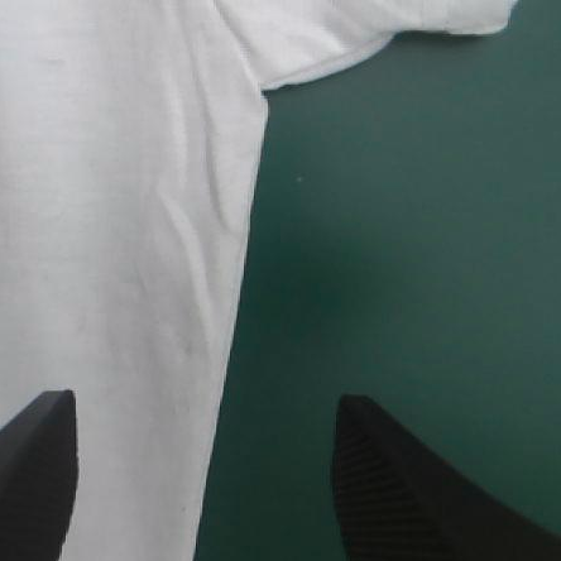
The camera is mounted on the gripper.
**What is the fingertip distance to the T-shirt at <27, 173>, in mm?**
99 mm

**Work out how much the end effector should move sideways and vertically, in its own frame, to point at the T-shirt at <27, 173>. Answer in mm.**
left: 51 mm and up: 36 mm

